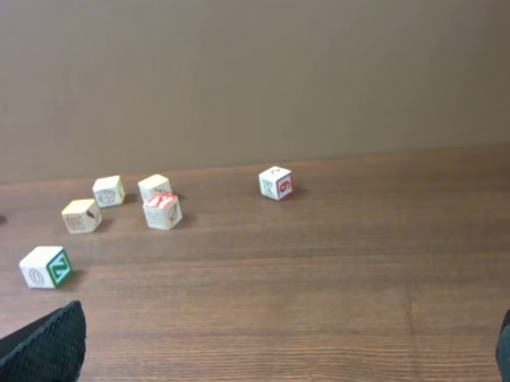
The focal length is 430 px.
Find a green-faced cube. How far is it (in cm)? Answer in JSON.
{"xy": [45, 266], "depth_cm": 40.7}
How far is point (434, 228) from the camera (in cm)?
44.3
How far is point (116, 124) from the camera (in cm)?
63.2
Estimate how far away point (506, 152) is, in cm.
58.5
